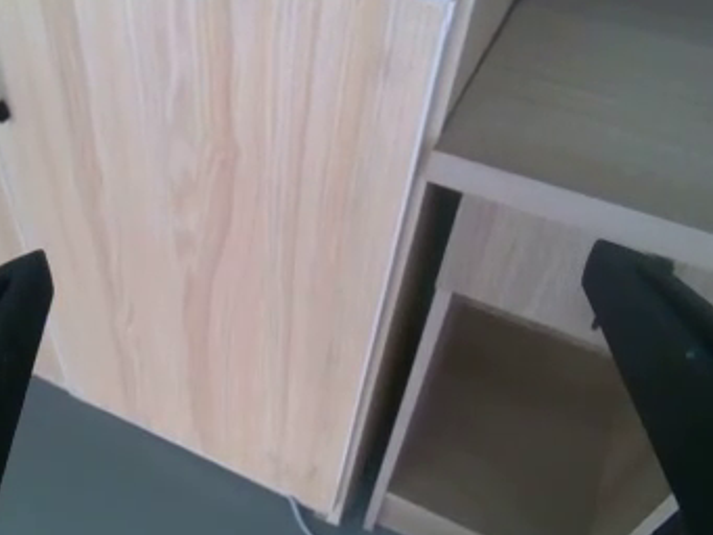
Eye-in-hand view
The surface at x=270, y=239 has a depth from the camera of 65 cm.
The surface at x=101, y=262 appears at a camera distance of 77 cm.
The estimated depth of the surface at x=208, y=469 from the camera is 106 cm.
The surface at x=358, y=444 appears at a camera distance of 84 cm.
